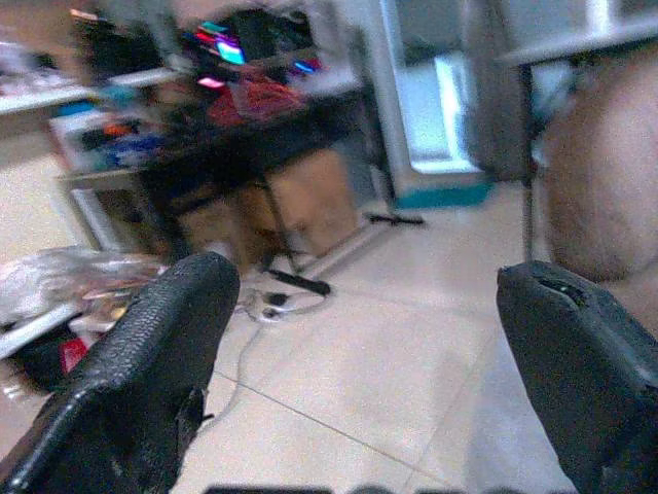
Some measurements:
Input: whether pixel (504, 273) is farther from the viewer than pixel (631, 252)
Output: no
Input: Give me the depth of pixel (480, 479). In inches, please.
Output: approx. 26.9 in
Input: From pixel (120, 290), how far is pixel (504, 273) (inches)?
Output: approx. 58.3 in
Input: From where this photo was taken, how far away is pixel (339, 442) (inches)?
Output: approx. 40.9 in
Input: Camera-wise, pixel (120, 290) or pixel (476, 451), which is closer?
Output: pixel (476, 451)
